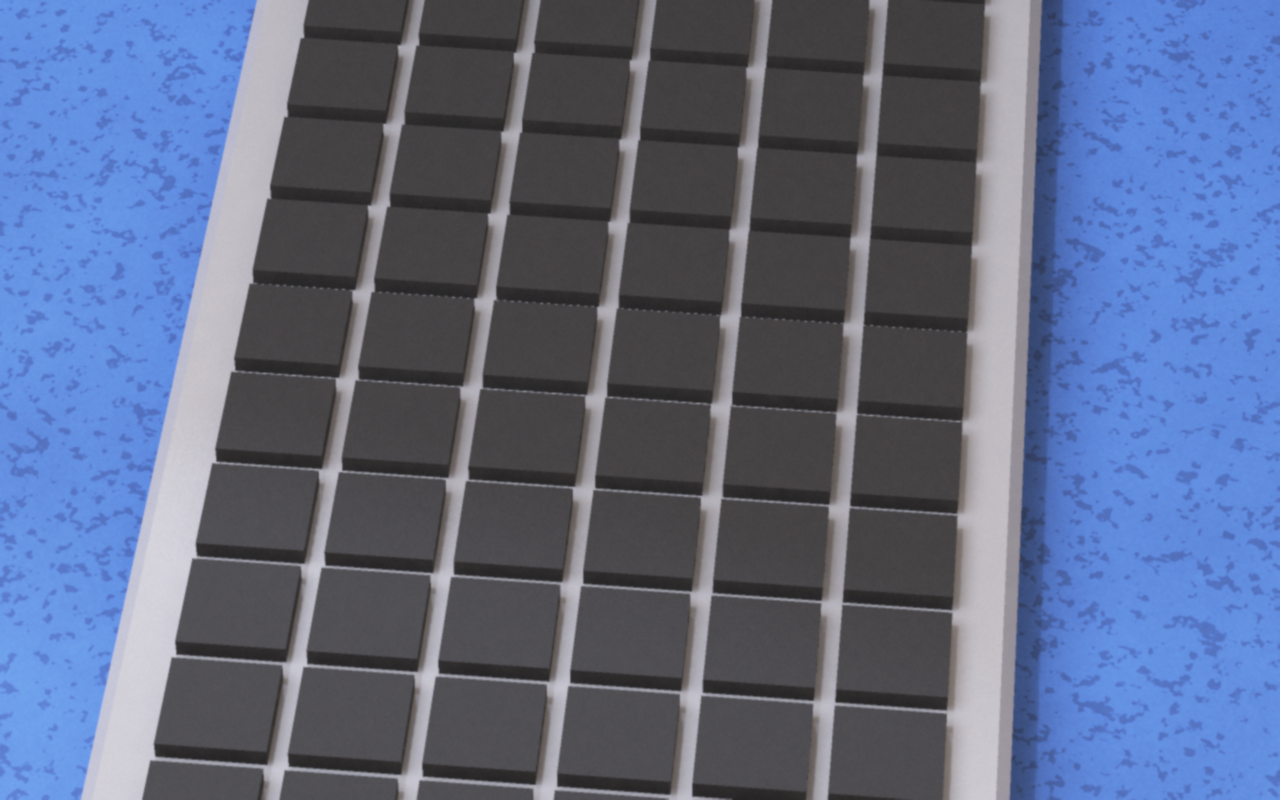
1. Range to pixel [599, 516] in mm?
~669 mm
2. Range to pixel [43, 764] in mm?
~657 mm
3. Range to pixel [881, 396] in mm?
~686 mm
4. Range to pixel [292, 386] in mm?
~687 mm
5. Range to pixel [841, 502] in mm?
~675 mm
